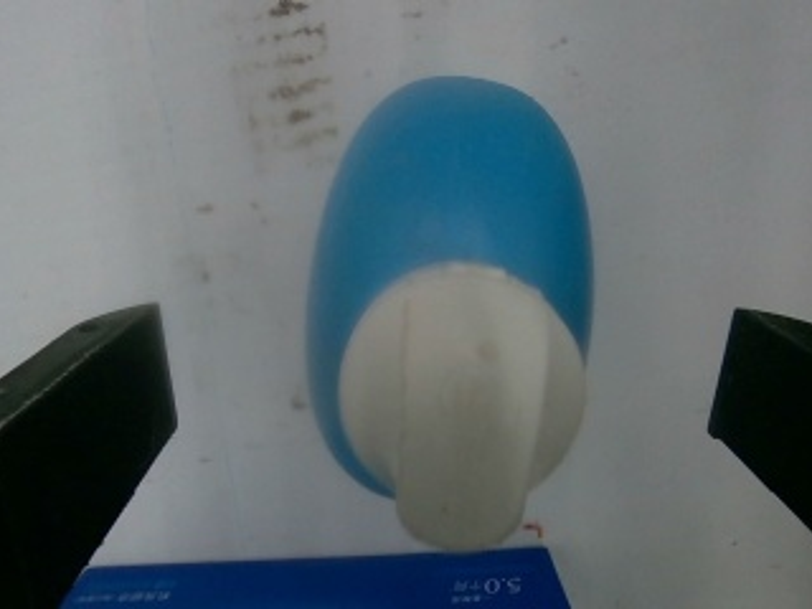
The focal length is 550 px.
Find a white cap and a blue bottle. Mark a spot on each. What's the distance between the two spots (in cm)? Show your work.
White cap: pixel (463, 366), depth ≈ 6.6 cm
Blue bottle: pixel (450, 300), depth ≈ 7.0 cm
Offset across the image ≈ 0.8 cm
Depth offset = 7.0 - 6.6 = 0.4 cm
Total distance = sqrt(offset across the image^2 + depth offset^2) = sqrt(0.8^2 + 0.4^2) = 0.9 cm
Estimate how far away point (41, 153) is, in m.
0.254
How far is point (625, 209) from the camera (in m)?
0.249
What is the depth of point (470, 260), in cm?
7.9
